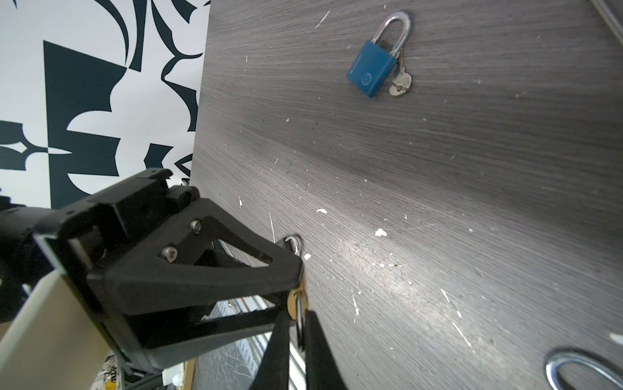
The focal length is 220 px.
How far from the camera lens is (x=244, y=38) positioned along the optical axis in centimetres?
40.5

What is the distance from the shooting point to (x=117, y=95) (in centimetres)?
54.5

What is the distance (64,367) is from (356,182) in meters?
0.223

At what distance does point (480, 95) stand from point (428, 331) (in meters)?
0.170

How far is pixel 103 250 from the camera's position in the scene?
10.1 cm

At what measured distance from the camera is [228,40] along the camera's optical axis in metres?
0.455

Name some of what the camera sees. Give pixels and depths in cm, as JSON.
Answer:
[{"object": "blue padlock", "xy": [372, 67], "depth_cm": 19.8}, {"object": "key", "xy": [399, 84], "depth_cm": 19.0}]

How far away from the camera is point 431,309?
0.173m

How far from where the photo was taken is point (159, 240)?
10.7cm

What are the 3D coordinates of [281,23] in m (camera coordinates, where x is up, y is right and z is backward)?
(0.240, -0.024, -0.321)

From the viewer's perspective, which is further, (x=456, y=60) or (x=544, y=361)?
(x=456, y=60)

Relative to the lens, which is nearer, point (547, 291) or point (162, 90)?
point (547, 291)

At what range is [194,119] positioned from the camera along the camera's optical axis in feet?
2.200

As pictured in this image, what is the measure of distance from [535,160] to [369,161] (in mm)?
112

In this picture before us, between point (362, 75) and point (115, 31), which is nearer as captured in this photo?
point (362, 75)

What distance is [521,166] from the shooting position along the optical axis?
137 millimetres

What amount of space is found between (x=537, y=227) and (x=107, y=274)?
227 millimetres

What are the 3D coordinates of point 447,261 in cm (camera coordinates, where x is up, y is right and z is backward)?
(-4.6, 11.4, -16.6)
